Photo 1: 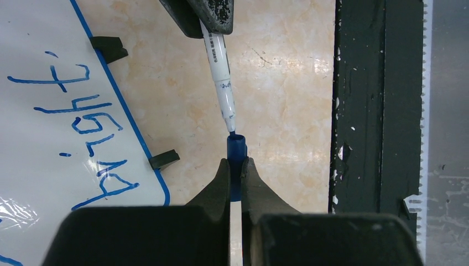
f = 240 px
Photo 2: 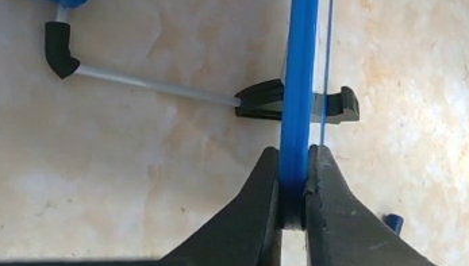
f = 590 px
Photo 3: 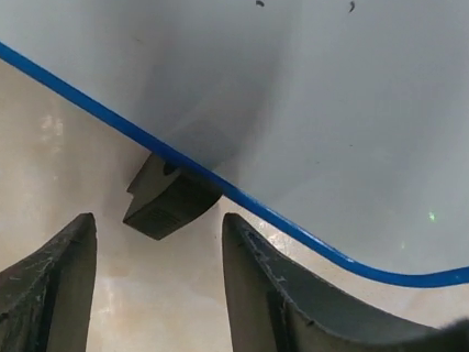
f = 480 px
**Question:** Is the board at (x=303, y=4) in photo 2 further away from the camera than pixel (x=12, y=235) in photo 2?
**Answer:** nope

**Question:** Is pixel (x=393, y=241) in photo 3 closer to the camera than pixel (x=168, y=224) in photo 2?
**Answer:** yep

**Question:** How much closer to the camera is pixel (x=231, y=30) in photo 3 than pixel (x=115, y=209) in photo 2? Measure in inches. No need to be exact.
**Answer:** 6 inches

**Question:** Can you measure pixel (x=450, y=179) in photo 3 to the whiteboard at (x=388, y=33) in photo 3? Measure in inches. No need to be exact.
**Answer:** about 2 inches

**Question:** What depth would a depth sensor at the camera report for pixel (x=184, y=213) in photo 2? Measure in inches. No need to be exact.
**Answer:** about 12 inches

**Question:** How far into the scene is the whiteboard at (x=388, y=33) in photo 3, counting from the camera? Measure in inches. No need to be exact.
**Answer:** about 6 inches

